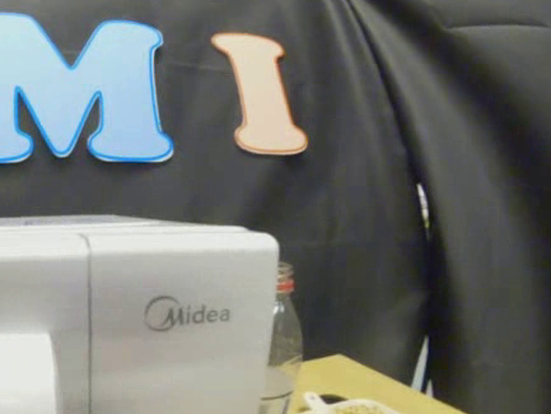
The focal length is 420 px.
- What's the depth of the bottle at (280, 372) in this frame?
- 285 mm from the camera.
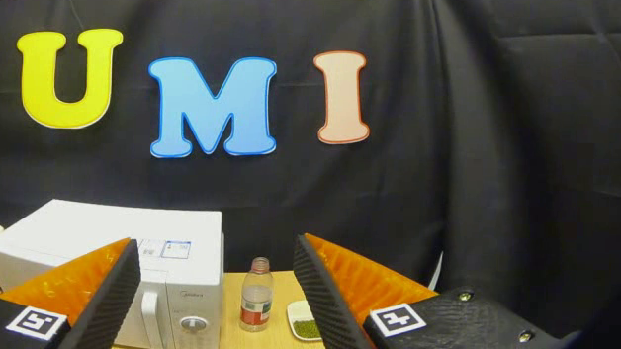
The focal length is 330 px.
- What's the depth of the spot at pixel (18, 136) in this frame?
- 604 mm from the camera.
